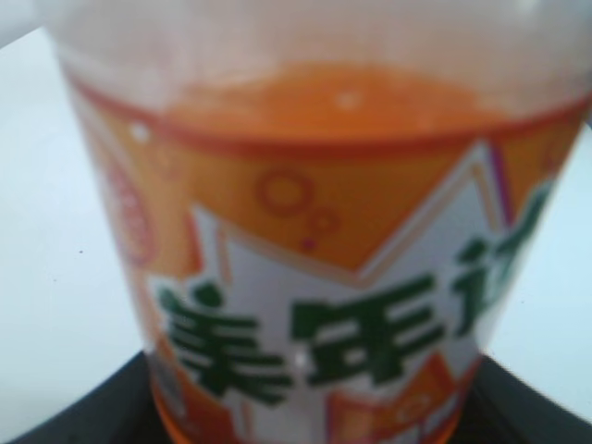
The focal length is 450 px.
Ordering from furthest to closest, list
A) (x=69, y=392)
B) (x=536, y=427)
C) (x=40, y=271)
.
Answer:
1. (x=40, y=271)
2. (x=69, y=392)
3. (x=536, y=427)

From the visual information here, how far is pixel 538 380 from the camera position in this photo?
0.19 metres

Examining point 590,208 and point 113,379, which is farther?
point 590,208

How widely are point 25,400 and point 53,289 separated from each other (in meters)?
0.05

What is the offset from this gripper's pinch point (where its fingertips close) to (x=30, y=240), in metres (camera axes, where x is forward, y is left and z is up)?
(0.120, 0.141, 0.018)

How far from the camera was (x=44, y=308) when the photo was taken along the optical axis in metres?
0.21

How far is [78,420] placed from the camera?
0.237 ft

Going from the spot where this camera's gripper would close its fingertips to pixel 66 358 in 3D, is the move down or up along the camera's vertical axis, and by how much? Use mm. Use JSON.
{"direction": "down", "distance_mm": 28}

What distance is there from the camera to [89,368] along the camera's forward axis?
18.9 cm

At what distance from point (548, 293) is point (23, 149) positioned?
0.32 metres

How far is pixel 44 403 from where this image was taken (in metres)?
0.18

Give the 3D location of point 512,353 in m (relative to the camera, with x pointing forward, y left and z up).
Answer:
(0.197, -0.093, -0.063)

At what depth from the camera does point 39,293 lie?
21.6 cm

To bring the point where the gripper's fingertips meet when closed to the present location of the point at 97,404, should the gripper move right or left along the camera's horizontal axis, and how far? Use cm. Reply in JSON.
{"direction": "left", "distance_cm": 3.6}

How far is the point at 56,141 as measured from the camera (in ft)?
1.00

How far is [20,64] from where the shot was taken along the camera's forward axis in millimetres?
381

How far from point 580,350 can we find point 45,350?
23.0 cm

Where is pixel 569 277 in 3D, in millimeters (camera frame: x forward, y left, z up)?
(230, -137, -36)

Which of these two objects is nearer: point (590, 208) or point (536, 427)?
point (536, 427)

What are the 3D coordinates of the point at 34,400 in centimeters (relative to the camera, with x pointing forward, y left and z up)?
(17.8, 10.1, -7.5)

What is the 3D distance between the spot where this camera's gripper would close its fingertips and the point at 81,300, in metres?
0.14

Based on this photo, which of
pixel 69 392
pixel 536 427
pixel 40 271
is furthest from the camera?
pixel 40 271

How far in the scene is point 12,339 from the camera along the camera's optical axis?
0.649ft

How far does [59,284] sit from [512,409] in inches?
8.20

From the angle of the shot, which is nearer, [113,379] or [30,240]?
[113,379]

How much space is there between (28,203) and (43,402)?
126mm

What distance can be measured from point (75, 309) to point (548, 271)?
0.23 metres
